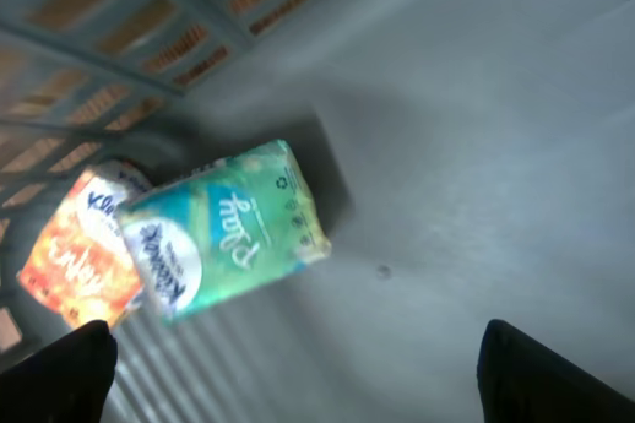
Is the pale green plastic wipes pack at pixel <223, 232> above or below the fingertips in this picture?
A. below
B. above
B. above
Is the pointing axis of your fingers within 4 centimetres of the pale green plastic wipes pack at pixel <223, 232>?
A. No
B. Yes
B. Yes
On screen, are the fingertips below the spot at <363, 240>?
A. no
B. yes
B. yes
